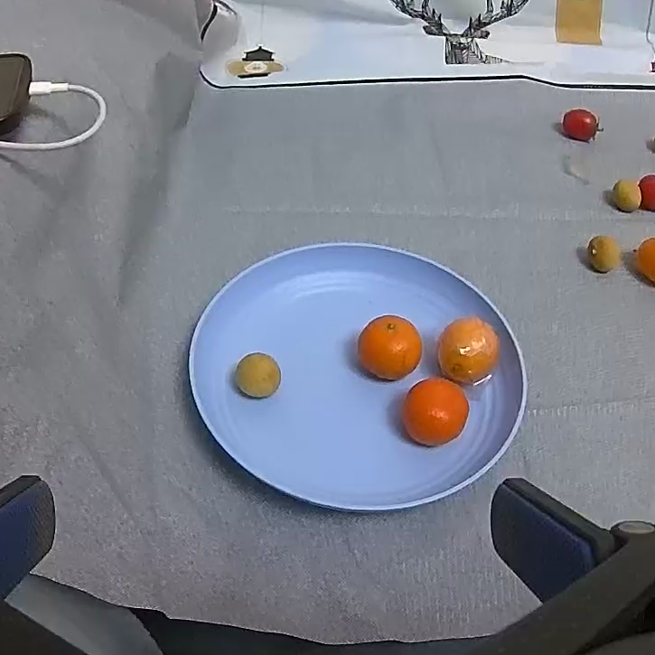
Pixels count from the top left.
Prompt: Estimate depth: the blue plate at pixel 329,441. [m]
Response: roughly 0.373 m

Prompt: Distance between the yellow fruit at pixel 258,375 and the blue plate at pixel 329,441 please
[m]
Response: roughly 0.055 m

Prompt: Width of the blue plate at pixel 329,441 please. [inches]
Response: roughly 7.7 in

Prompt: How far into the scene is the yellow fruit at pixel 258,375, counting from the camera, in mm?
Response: roughly 382 mm

